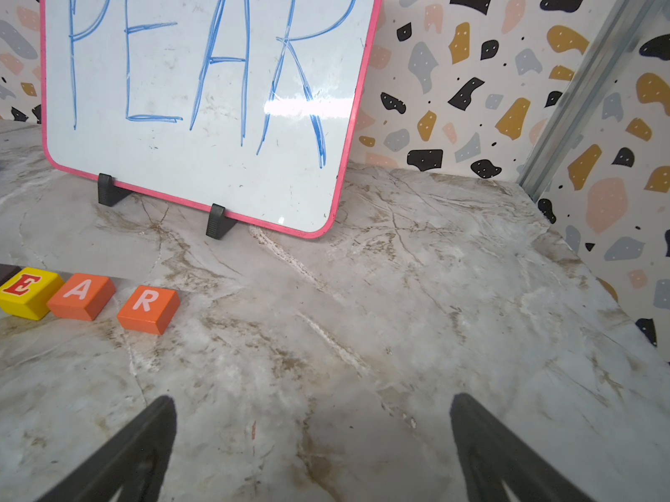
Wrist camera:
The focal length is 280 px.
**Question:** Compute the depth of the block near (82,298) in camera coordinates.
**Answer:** About 196mm from the camera.

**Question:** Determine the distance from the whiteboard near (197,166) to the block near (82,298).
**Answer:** Best guess: 145mm.

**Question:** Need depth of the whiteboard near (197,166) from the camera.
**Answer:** Looks like 274mm.

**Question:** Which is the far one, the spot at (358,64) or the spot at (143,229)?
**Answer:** It would be the spot at (143,229).

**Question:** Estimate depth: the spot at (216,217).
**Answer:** 265mm from the camera.

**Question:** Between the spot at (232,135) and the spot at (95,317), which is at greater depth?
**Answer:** It would be the spot at (232,135).

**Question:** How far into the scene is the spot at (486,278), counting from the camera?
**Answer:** Around 287mm.

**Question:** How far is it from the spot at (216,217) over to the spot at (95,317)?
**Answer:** I'd say 120mm.

